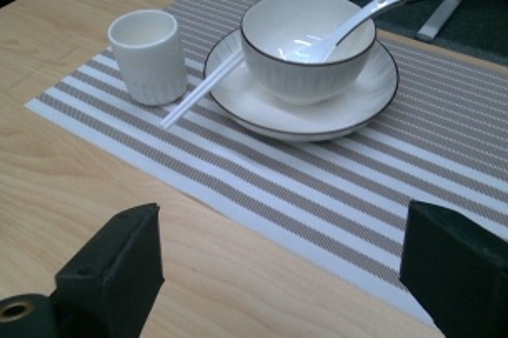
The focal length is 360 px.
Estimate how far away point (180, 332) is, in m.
0.238
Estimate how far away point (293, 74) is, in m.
0.286
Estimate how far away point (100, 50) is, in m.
0.421
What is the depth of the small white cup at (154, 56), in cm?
32.7
